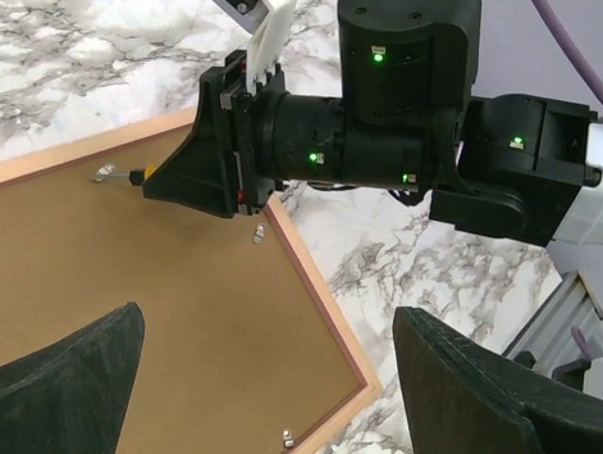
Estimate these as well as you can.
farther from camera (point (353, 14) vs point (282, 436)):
point (282, 436)
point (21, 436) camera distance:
78 millimeters
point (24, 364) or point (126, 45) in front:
point (24, 364)
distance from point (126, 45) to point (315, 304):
312 millimeters
